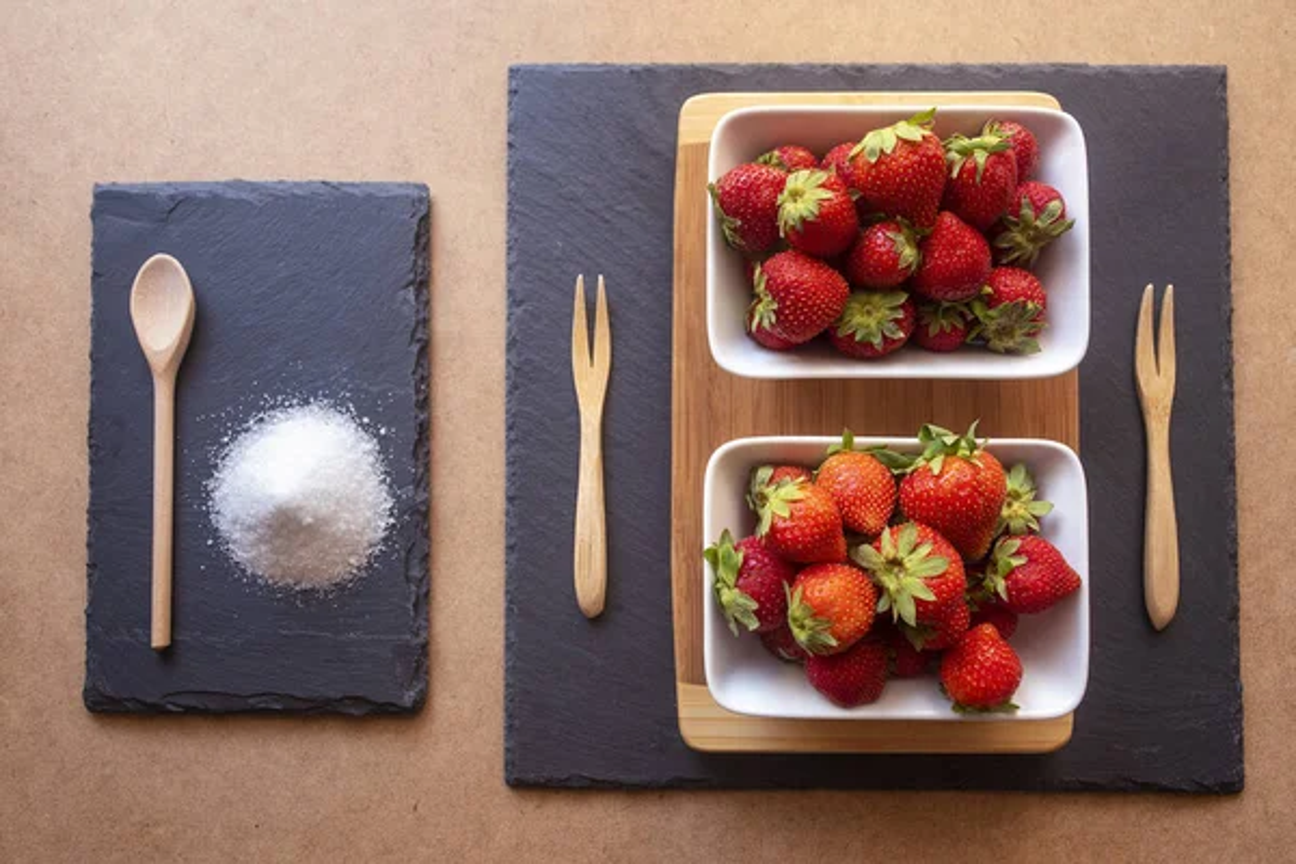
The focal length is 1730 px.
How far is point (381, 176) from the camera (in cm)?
65.0
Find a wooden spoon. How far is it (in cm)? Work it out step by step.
Location: (165, 355)
Edge pixels: (160, 255), (160, 649)
Apparent span = 649 - 255 = 394 px
True span ~ 14.5 cm
Depth = focal length * true span / apparent span = 1730 * 14.5 / 394 = 63.7 cm
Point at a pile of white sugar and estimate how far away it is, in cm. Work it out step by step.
Location: (301, 497)
Edge pixels: (288, 586), (318, 402)
Apparent span = sqrt((318 - 288)**2 + (586 - 402)**2) = 186 px
True span ~ 6.8 cm
Depth = focal length * true span / apparent span = 1730 * 6.8 / 186 = 63.2 cm
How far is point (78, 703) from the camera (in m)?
0.650
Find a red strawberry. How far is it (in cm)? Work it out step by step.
Location: (955, 489)
Edge pixels: (929, 424), (979, 558)
Apparent span = sqrt((979 - 929)**2 + (558 - 424)**2) = 143 px
True span ~ 4.5 cm
Depth = focal length * true span / apparent span = 1730 * 4.5 / 143 = 54.4 cm
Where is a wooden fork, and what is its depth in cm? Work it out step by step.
Location: (590, 450)
Edge pixels: (582, 277), (590, 614)
Apparent span = sqrt((590 - 582)**2 + (614 - 277)**2) = 337 px
True span ~ 12.2 cm
Depth = focal length * true span / apparent span = 1730 * 12.2 / 337 = 62.6 cm
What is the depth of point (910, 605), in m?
0.529
